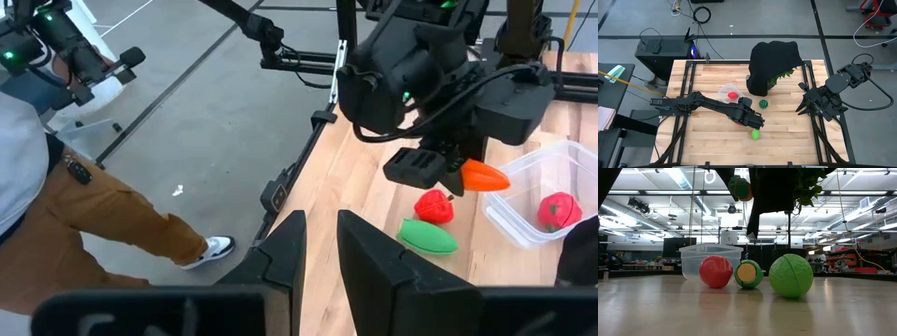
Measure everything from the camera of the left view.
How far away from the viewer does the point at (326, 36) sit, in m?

2.771 metres or so.

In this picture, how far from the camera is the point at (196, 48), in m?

The depth is 3.033 metres.

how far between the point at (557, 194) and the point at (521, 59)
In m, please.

Around 0.313 metres, point to point.

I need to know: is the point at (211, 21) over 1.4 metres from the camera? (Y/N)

Y

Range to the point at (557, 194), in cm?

Roughly 46.8 centimetres from the viewpoint.

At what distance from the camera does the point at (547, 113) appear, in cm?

I'd estimate 62.3 centimetres.

